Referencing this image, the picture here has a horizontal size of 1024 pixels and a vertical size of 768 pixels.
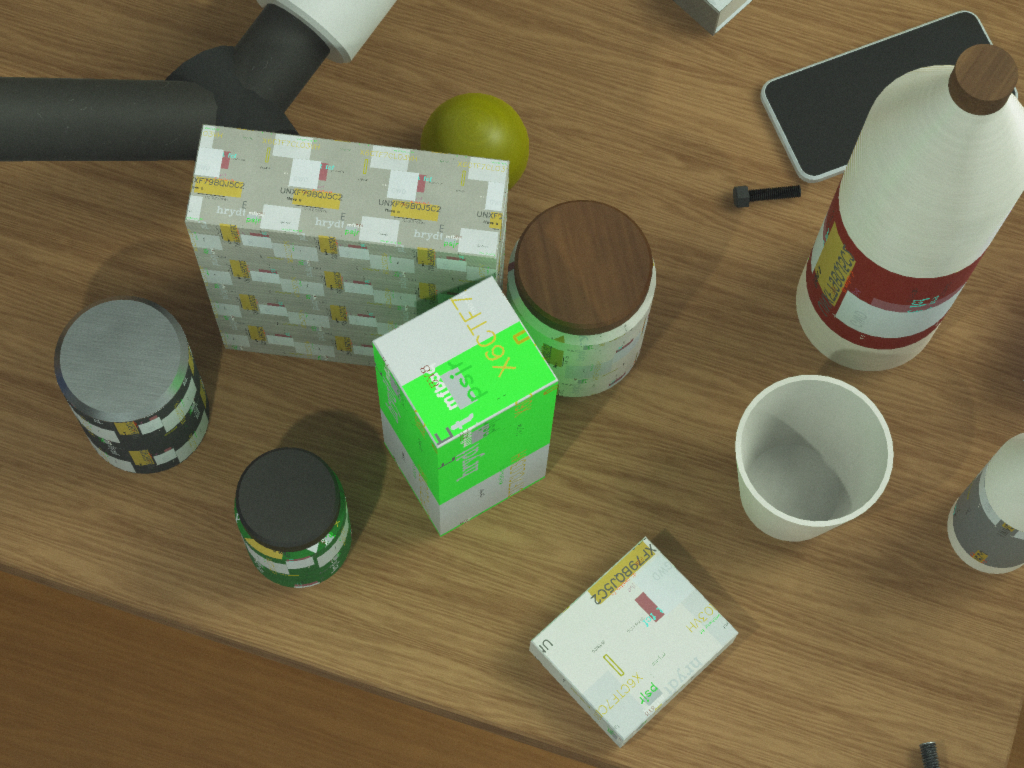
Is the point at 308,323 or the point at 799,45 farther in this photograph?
the point at 799,45

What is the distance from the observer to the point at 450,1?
135.5 cm

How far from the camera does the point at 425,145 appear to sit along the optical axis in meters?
1.271

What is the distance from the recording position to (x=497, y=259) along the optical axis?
110.4 centimetres

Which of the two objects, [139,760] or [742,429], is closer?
[742,429]

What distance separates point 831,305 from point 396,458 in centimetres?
27.0

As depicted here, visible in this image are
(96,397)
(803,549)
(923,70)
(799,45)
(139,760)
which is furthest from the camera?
(139,760)

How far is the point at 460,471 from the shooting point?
1.135 meters

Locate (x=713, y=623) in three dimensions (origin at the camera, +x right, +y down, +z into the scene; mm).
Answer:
(115, 136, 1200)

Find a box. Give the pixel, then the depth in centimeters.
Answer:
(465, 404), 107.6 centimeters

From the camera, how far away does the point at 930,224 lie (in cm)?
106.8

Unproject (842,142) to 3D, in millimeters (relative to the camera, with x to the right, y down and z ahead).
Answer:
(207, -151, 1321)

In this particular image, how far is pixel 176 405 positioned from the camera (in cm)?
116.9

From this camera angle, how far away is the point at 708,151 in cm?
132.6

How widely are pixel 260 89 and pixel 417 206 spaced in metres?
0.185

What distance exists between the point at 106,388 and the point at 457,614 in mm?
243

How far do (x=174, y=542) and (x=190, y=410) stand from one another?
89 millimetres

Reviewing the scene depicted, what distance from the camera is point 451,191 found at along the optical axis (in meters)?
1.096
